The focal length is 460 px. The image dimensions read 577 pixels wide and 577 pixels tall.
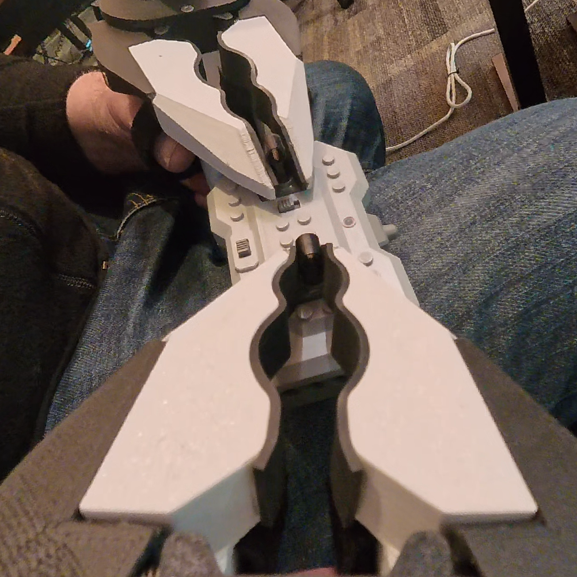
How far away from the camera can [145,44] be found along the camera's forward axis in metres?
0.209

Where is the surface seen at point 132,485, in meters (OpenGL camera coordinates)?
(-0.022, -0.028, -0.067)

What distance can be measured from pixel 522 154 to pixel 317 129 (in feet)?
0.826

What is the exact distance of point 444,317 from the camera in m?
0.168

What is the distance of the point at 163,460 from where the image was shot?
0.071 m

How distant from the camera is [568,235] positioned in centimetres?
16.6

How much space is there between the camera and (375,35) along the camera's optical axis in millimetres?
1703

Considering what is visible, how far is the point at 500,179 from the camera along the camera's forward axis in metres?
0.180

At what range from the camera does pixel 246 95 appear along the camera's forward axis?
216 millimetres

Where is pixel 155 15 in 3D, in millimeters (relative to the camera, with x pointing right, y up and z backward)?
(-58, 122, -214)

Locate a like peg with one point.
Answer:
(306, 251)

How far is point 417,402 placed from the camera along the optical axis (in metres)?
0.079
